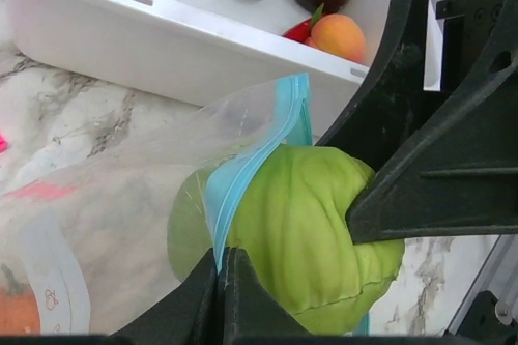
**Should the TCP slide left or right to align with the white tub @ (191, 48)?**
left

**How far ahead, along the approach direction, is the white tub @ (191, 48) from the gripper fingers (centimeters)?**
~24.7 centimeters

